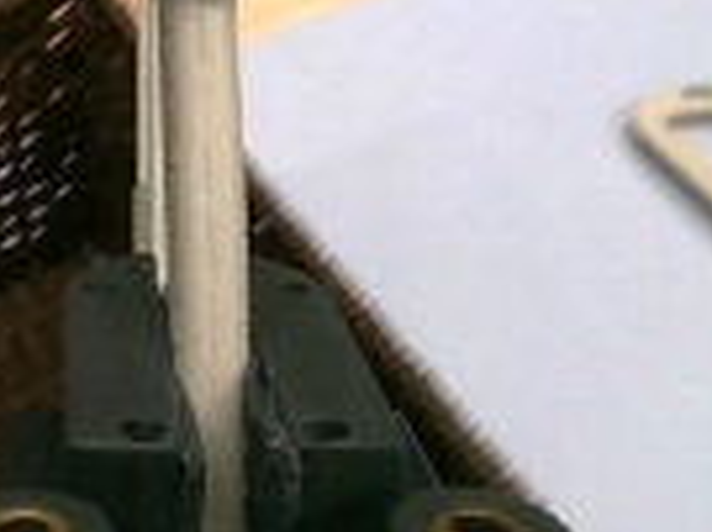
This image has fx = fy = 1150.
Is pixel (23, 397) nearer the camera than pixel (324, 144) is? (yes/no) Yes
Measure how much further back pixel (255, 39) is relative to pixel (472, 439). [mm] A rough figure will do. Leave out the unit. 251
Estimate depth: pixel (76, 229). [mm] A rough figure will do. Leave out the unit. 397
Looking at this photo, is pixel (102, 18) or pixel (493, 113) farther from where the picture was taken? pixel (493, 113)
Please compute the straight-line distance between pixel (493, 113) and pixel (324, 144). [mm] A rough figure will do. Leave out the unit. 71
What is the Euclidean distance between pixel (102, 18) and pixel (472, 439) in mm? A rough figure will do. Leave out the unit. 163
